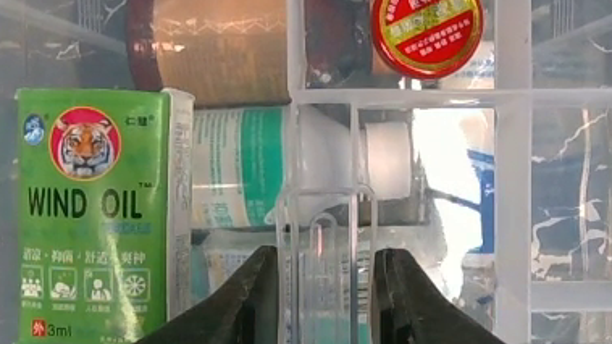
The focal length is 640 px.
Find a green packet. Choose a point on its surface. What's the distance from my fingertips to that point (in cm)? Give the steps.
Where the fingertips would meet: pixel (329, 258), depth ≈ 14.9 cm
Green packet: pixel (102, 152), depth ≈ 12.8 cm
Ahead = object depth - fingertip depth = 12.8 - 14.9 = -2.1 cm
Right of the fingertips ≈ -4.5 cm
Down from the fingertips ≈ -2.4 cm
Distance = √(ahead² + right² + down²) = √((-2.1)² + (-4.5)² + (-2.4)²) = 5.5 cm
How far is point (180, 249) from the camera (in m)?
0.14
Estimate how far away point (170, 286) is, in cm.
13.2
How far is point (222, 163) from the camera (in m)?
0.21
